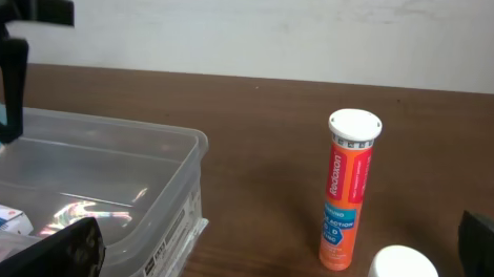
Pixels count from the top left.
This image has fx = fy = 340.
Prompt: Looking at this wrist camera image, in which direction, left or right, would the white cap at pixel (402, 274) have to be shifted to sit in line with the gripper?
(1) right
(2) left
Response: 2

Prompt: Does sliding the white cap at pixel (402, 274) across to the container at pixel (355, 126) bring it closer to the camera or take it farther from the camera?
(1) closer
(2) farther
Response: 2

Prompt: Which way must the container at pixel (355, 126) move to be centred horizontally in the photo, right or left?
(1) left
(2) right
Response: 1

